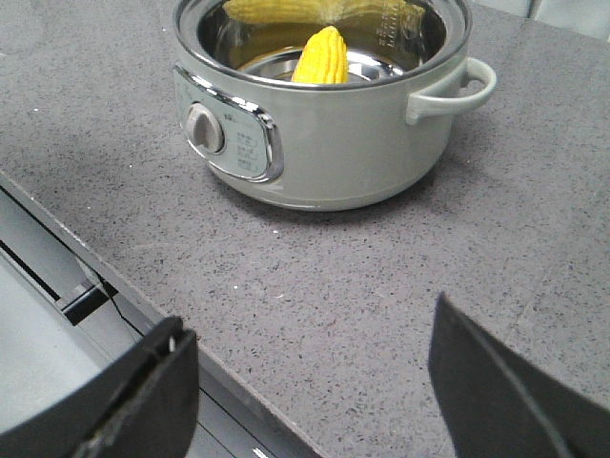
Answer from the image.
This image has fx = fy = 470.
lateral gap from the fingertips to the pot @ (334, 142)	Right 0.018 metres
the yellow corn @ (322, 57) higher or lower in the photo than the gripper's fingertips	Higher
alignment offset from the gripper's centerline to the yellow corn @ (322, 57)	Right 0.013 metres; up 0.057 metres
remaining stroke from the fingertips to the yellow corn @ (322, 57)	0.344 metres
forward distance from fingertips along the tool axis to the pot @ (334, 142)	0.233 metres
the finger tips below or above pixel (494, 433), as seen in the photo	Above
